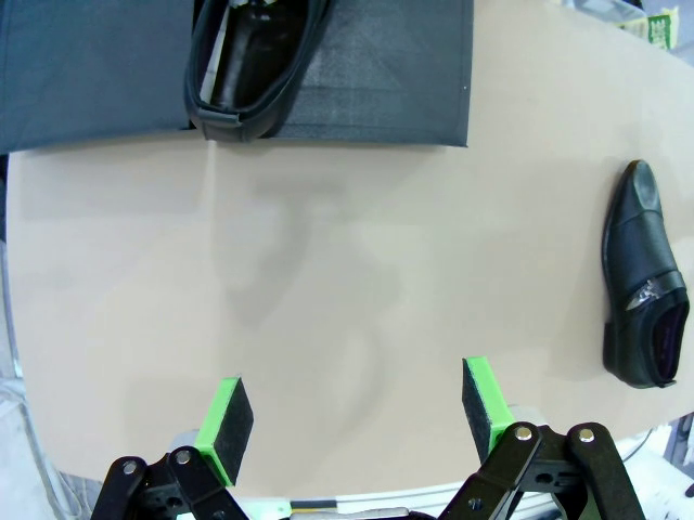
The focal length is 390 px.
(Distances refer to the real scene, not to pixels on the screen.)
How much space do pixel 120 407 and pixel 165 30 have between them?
14.72 inches

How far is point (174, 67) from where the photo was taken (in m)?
0.263

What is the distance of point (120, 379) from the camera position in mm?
357

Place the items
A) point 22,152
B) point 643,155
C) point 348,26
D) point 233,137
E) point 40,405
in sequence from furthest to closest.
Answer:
1. point 643,155
2. point 40,405
3. point 22,152
4. point 348,26
5. point 233,137

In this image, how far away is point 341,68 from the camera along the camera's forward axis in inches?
11.07

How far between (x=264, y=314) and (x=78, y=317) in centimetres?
20.6

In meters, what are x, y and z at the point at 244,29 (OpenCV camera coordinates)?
(-0.073, -0.165, 0.233)

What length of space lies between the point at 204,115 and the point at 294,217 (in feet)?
0.553

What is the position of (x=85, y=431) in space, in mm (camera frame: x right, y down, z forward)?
(-308, 193, 357)

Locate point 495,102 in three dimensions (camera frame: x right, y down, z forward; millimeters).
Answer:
(154, -173, 371)

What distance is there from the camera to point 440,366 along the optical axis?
395mm

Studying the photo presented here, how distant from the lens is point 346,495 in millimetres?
402

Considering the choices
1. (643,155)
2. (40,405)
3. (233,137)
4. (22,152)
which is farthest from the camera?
(643,155)

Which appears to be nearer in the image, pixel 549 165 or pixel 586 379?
pixel 549 165

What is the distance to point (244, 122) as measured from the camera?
0.204 meters

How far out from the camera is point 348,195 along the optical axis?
1.197 feet

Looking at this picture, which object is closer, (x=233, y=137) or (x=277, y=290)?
(x=233, y=137)

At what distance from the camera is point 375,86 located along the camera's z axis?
0.288 metres

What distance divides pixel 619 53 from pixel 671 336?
0.371 metres

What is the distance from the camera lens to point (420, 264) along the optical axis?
1.248 feet

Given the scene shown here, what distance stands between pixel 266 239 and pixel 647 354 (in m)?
0.430

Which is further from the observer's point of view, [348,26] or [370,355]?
[370,355]

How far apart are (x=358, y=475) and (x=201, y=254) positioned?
0.955ft
